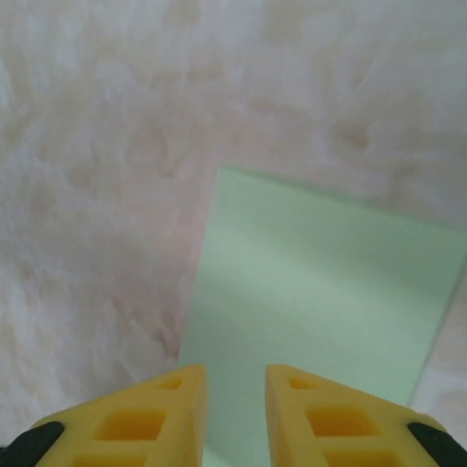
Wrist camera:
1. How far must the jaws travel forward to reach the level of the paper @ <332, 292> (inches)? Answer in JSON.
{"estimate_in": 1.7}
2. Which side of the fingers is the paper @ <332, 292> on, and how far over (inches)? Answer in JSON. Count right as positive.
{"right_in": 1.3}
